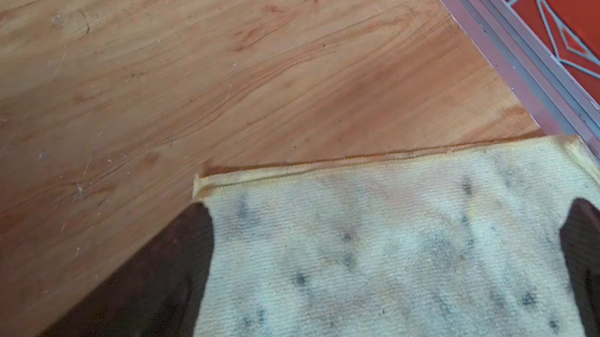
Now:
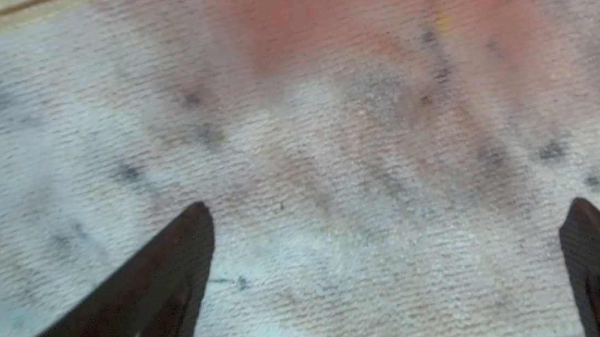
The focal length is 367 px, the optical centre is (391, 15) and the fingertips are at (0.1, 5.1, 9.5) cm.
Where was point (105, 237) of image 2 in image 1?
[275, 323]
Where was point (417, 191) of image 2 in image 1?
[457, 315]
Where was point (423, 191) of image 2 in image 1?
[460, 315]
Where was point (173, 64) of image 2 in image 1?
[343, 216]
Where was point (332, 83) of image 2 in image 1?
[418, 237]
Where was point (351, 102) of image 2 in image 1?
[425, 252]
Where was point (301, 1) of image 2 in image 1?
[408, 192]
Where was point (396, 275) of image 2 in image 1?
out of view
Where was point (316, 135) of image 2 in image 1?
[405, 270]
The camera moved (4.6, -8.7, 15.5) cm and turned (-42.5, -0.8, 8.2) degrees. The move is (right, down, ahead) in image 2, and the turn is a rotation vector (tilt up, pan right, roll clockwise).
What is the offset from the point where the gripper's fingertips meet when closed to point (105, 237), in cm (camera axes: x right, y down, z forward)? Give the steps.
Same point in image 1: (275, 323)
Lens distortion: small
Corrected for the turn = (275, 323) rotated by (42.5, 0.8, -8.2) degrees = (325, 8)
Parallax in y = 8 - 237 = -229 px
Pixels from centre = 8 - 15 = -7 px
Depth = (focal length * move down - pixels from centre * move ahead) / parallax = (367 * (-8.7) - (-7) * 15.5) / (-229) = (-3192.9 - (-108.5)) / (-229) = -3084.4 / (-229) = 13.5 cm
Right of the camera ≈ -10.6 cm
Down from the camera ≈ 7.7 cm
Offset = (right, down, depth) - fingertips = (-10.6, 7.7, 13.5) - (0.1, 5.1, 9.5) = (-10.7, 2.6, 4.0) cm
Would closing now pinch that exact spot? no
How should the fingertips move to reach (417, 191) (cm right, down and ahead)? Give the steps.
Same point in image 1: (457, 315)
Lens distortion: small
Corrected for the turn = (457, 315) rotated by (42.5, 0.8, -8.2) degrees = (463, -14)
Parallax in y = -14 - 191 = -205 px
Pixels from centre = -14 - 15 = -29 px
Depth = (focal length * move down - pixels from centre * move ahead) / parallax = (367 * (-8.7) - (-29) * 15.5) / (-205) = (-3192.9 - (-449.5)) / (-205) = -2743.4 / (-205) = 13.4 cm
Right of the camera ≈ 0.9 cm
Down from the camera ≈ 6.0 cm
Offset = (right, down, depth) - fingertips = (0.9, 6.0, 13.4) - (0.1, 5.1, 9.5) = (0.8, 0.9, 3.9) cm
Would closing now pinch that exact spot? no
